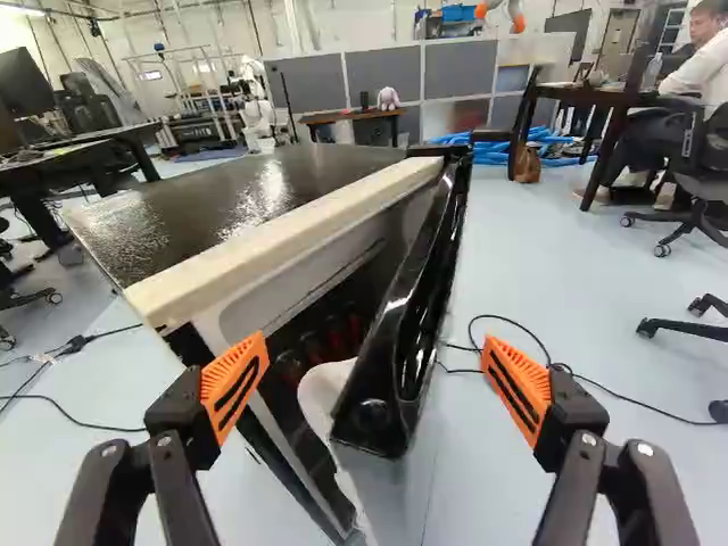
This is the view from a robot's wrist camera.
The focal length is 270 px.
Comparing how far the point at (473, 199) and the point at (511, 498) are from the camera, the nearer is the point at (511, 498).
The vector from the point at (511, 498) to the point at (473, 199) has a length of 222 cm.
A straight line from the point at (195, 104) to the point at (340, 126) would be 360 cm long.
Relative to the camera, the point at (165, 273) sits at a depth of 21 cm.
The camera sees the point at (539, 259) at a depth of 159 cm.
